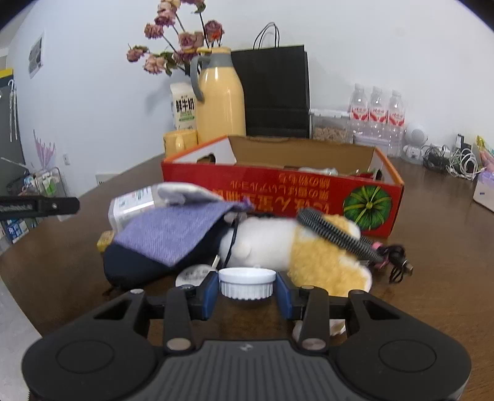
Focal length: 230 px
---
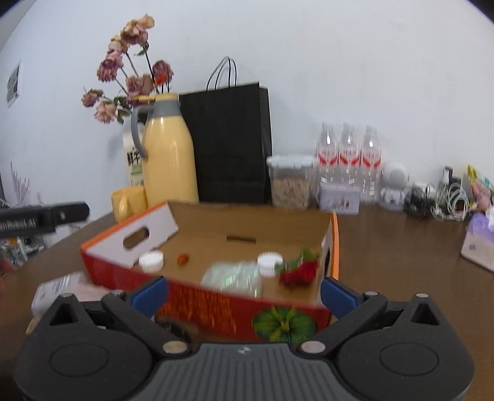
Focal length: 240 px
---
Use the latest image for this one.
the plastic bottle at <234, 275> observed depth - 23.9 cm
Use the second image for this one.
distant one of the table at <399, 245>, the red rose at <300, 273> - The table
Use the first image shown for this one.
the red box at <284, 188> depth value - 27.0 cm
